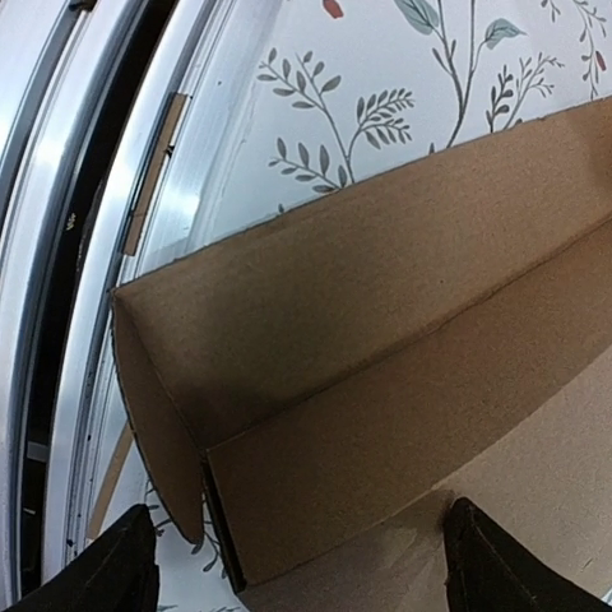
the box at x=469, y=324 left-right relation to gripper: right
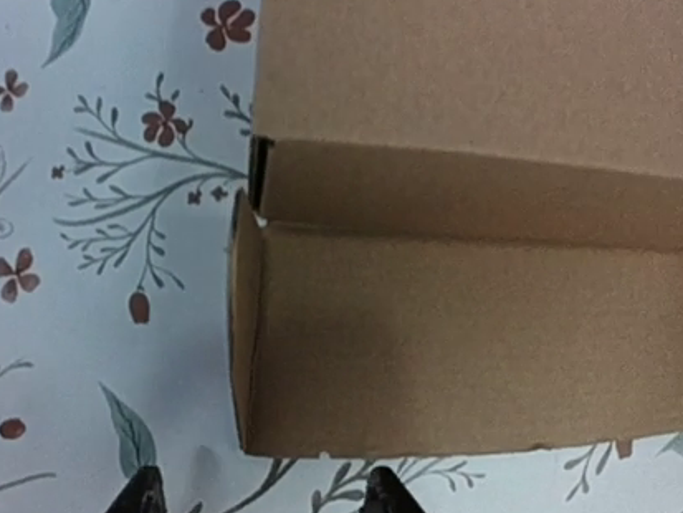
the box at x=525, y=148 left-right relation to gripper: right
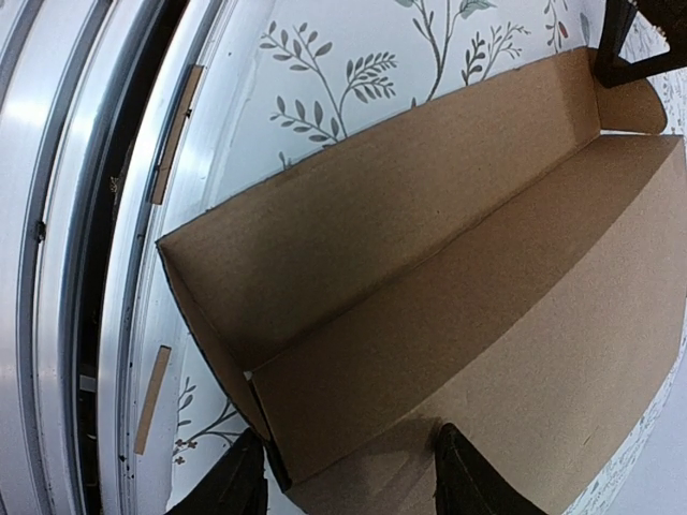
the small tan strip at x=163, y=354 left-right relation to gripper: left
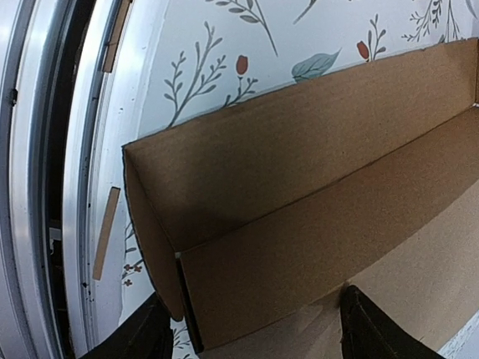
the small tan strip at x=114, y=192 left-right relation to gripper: left
